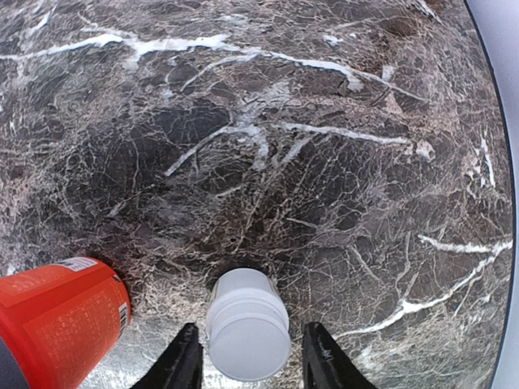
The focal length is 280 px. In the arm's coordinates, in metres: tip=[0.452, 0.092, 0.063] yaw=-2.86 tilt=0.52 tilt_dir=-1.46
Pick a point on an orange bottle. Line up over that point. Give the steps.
Orange bottle: at (66, 308)
Going straight down, the gripper lands at: (253, 336)
Error right in the picture ≈ -0.068 m
Error up in the picture ≈ 0.010 m
Picture right, in the arm's axes = (cos(yaw), sin(yaw)) = (cos(-2.86), sin(-2.86)) = (-0.961, -0.278)
Picture up, in the arm's axes = (-sin(yaw), cos(yaw)) = (0.278, -0.961)
Move = error right × picture right + error up × picture up = -0.068 × (-0.961, -0.278) + 0.010 × (0.278, -0.961) = (0.068, 0.009) m
Goal = tip + move = (0.452, 0.092) + (0.068, 0.009) = (0.520, 0.101) m
Distance to move = √(0.068² + 0.009²) = 0.069 m
Lined up to begin with (within 0.02 m)? 0.069 ≥ 0.02, so no
